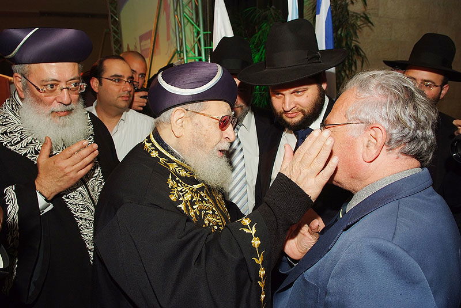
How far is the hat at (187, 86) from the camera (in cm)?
90.0
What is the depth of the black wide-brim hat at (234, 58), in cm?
142.0
